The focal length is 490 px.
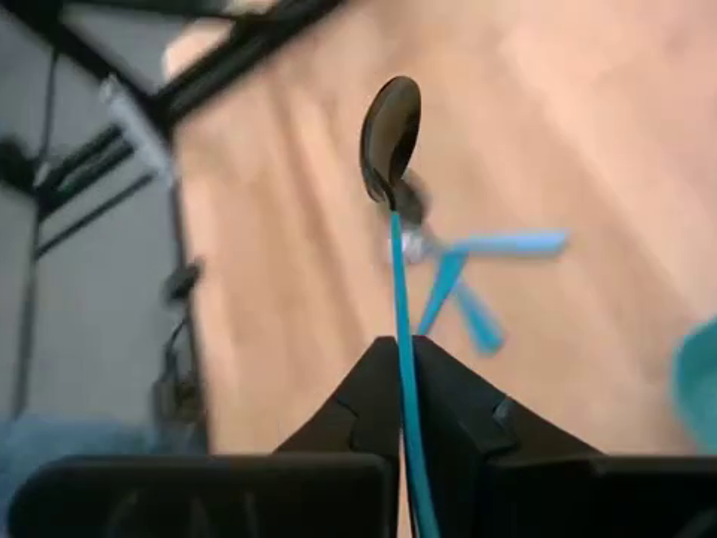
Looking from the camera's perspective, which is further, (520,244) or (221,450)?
(221,450)

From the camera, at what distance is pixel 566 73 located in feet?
1.447

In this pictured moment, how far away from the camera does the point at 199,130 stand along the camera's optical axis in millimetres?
670

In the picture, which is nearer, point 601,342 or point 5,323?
point 601,342

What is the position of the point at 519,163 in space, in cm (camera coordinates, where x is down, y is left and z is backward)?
(-9.3, -14.2, -43.1)

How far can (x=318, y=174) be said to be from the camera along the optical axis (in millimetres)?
536

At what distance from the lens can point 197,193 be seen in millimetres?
623

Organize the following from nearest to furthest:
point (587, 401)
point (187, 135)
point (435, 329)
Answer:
1. point (587, 401)
2. point (435, 329)
3. point (187, 135)

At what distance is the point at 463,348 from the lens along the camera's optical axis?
39.5 centimetres

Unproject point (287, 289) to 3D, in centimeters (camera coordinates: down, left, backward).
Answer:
(2.1, 7.3, -49.9)

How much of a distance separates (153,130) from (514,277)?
52.8cm

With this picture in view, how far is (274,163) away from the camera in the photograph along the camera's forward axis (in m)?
0.575

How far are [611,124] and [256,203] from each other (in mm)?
370

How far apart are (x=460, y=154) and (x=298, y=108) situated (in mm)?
230

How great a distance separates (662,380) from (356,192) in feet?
1.028

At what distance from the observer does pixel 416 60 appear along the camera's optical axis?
0.530m

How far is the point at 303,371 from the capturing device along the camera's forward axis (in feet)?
1.495

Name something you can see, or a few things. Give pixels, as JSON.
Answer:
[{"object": "dark bowl", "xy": [392, 126]}]
